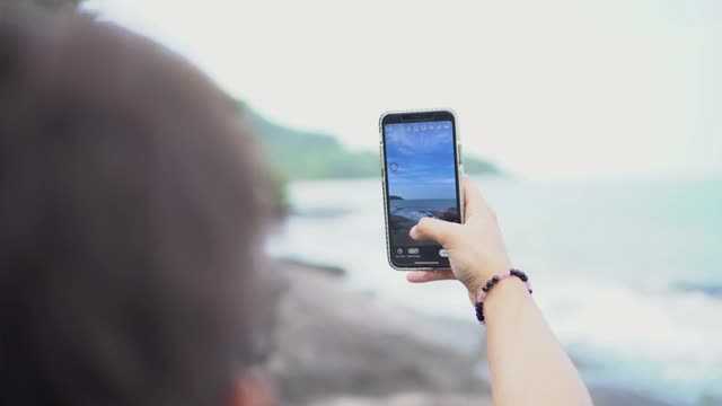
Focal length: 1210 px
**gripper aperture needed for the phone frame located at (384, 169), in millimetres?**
Probably around 79 millimetres.

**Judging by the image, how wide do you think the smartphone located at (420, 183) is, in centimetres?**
I'd put it at 7.7 centimetres.

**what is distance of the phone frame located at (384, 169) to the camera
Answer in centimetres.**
Estimated at 117.7 centimetres.

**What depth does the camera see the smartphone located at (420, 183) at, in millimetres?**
About 1158 millimetres from the camera.

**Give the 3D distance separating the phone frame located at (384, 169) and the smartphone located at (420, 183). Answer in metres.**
Roughly 0.041 metres in a straight line.

